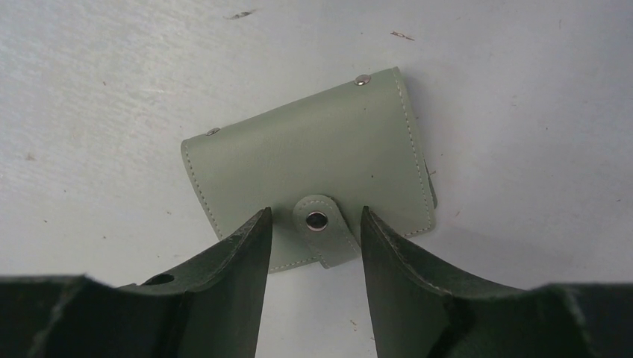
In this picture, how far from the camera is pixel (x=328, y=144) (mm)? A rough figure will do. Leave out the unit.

138

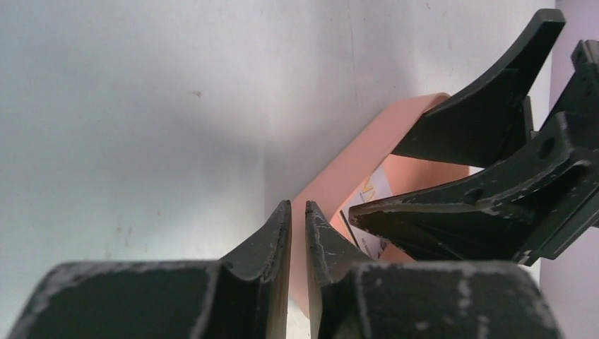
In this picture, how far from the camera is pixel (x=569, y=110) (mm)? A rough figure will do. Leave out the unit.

121

